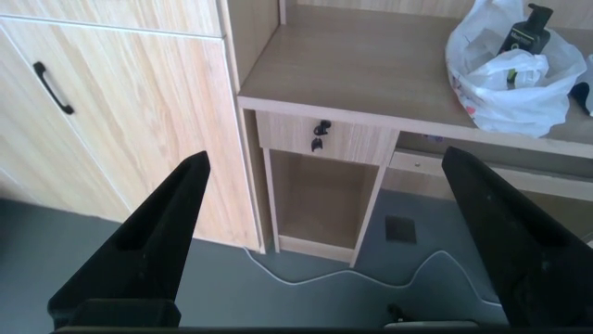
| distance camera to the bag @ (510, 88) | 0.468 metres |
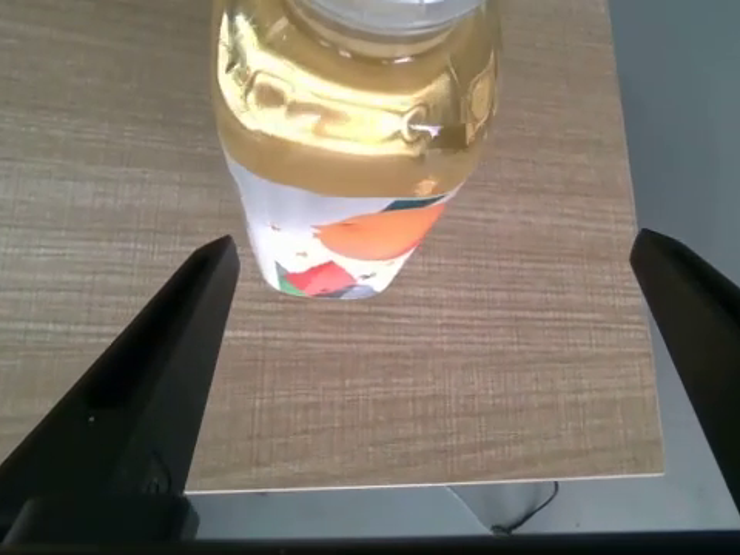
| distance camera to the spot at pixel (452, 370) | 0.237 metres |
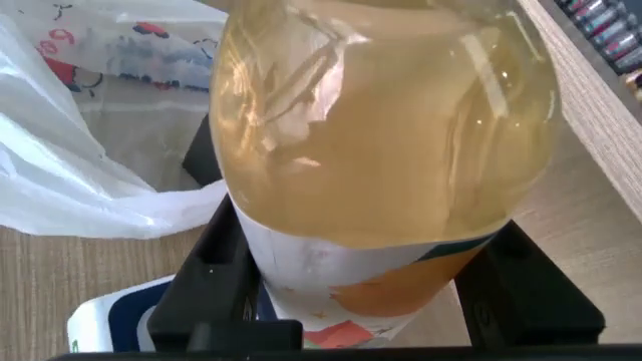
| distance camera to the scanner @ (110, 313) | 0.170 metres |
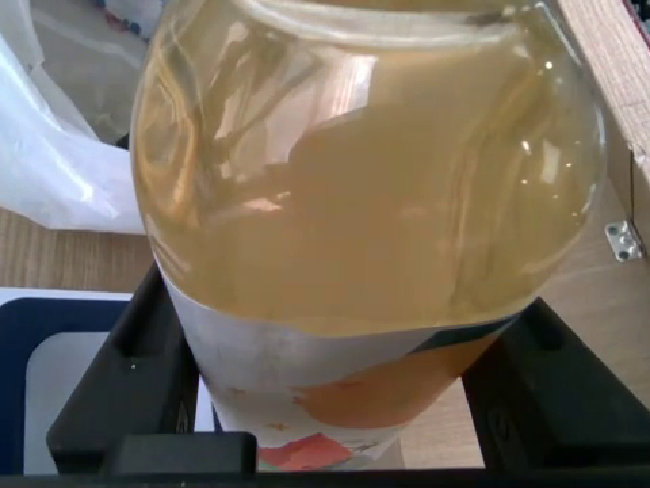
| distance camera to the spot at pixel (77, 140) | 0.168 metres |
